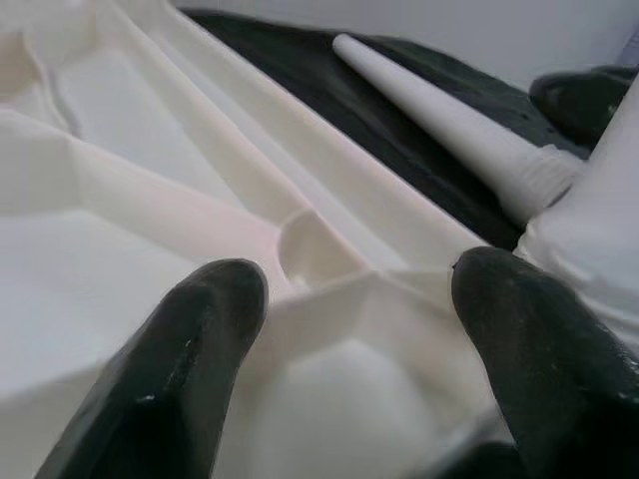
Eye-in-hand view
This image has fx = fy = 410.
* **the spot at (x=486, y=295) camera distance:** 8.5 cm
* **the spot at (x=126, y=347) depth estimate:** 6.4 cm
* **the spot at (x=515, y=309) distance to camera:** 7.3 cm
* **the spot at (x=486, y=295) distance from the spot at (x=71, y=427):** 7.6 cm
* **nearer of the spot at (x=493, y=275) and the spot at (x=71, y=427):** the spot at (x=71, y=427)
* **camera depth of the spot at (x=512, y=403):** 7.5 cm
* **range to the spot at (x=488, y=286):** 8.3 cm
